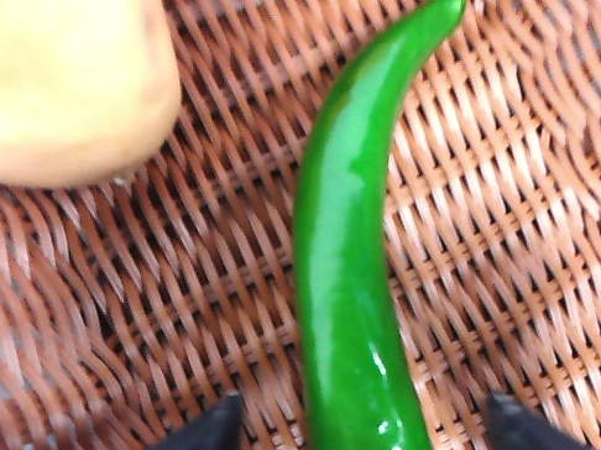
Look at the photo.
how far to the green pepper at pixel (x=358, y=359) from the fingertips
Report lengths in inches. The separation between the fingertips and the green pepper at pixel (x=358, y=359) measures 0.6 in.
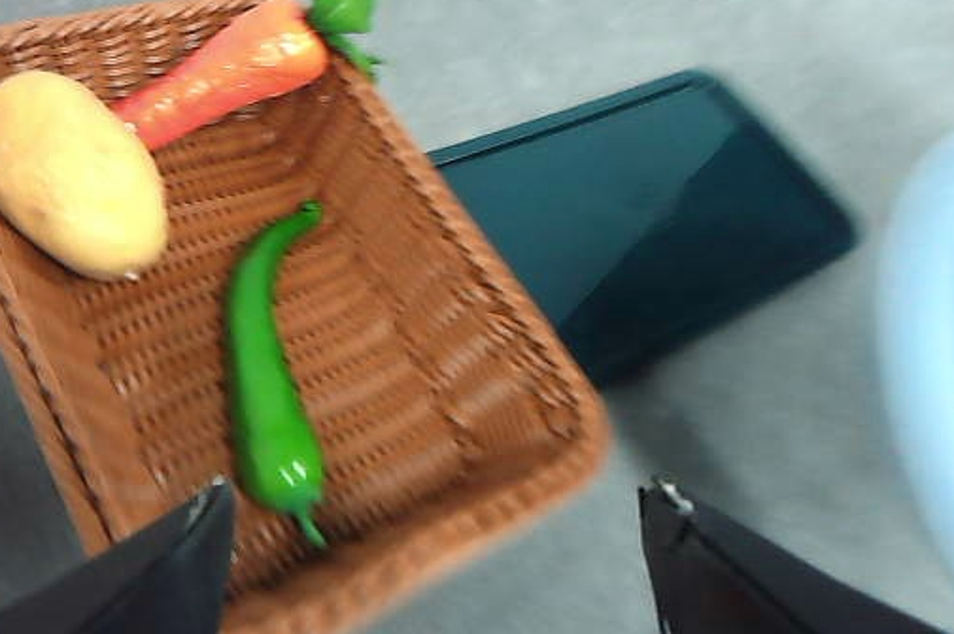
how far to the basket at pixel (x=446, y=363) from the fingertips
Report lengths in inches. The separation between the fingertips and the basket at pixel (x=446, y=363) measures 10.2 in.
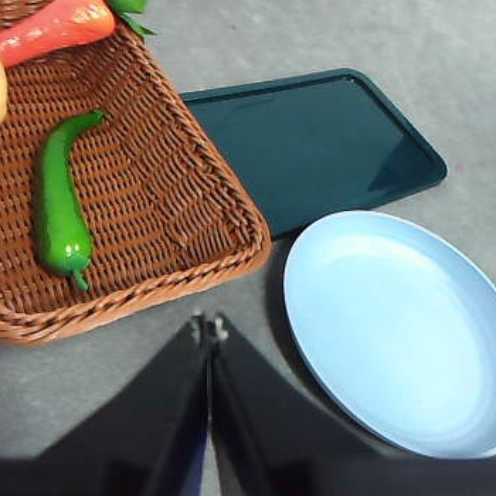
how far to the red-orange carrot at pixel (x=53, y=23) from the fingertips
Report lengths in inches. The separation between the fingertips and the red-orange carrot at pixel (x=53, y=23) measures 16.0 in.
